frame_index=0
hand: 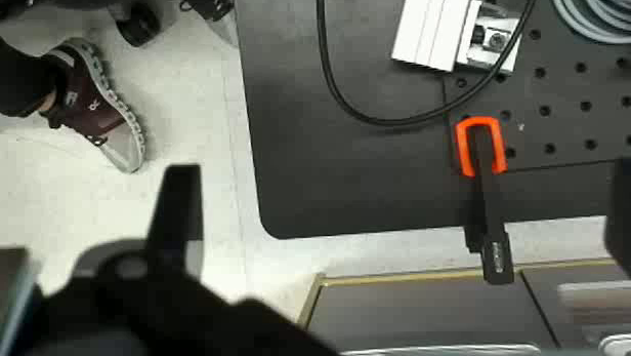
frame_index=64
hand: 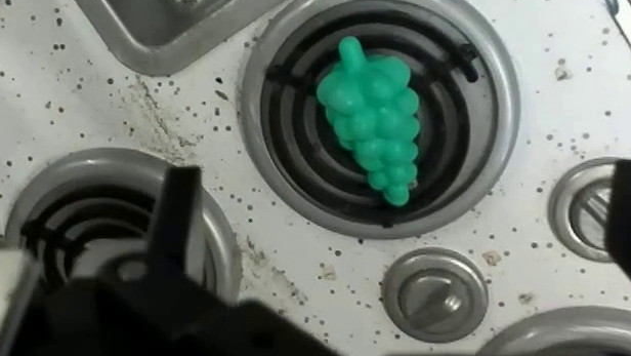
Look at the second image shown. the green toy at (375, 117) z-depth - 33.2 centimeters
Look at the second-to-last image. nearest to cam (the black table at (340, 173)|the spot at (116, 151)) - the black table at (340, 173)
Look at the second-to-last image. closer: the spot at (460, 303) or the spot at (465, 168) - the spot at (465, 168)
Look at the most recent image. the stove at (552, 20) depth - 35.7 centimeters
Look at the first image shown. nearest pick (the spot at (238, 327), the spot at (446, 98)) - the spot at (238, 327)
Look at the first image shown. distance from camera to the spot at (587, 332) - 91.3 centimeters
